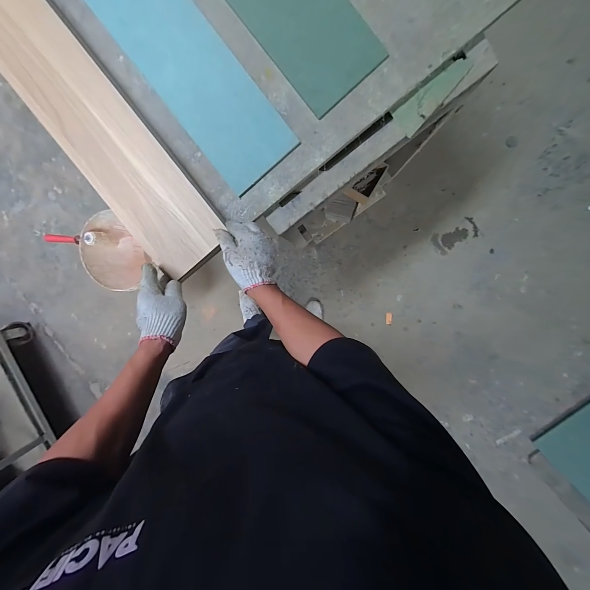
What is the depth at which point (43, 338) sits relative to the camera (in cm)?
143.0

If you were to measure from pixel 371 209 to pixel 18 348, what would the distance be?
190.3 cm

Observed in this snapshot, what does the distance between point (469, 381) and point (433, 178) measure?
100.9 cm

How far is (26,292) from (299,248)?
4.916 feet

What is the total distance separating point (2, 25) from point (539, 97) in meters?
1.693

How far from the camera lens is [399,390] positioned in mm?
325

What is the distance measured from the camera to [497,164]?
1.071m

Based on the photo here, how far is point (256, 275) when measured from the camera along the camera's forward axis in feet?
1.444

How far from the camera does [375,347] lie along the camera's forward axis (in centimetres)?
129.6

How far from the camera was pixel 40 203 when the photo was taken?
4.407ft

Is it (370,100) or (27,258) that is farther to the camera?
(27,258)

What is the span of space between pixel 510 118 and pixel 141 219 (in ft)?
4.311

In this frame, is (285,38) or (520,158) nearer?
(285,38)

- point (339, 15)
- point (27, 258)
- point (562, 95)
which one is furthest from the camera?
point (27, 258)

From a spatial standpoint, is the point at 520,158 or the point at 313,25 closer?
the point at 313,25

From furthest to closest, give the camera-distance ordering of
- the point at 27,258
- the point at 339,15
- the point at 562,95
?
the point at 27,258 > the point at 562,95 > the point at 339,15

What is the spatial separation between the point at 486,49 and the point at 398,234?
2.432 ft

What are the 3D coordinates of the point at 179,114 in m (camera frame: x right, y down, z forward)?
(-0.224, -0.348, 0.501)

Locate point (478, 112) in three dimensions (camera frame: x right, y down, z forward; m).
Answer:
(0.750, -0.747, 1.062)

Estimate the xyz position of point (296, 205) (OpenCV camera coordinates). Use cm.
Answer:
(0.3, -17.9, 52.1)

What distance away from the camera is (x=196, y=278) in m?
1.325

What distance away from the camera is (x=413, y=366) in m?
1.335

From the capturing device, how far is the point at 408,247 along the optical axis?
3.868ft
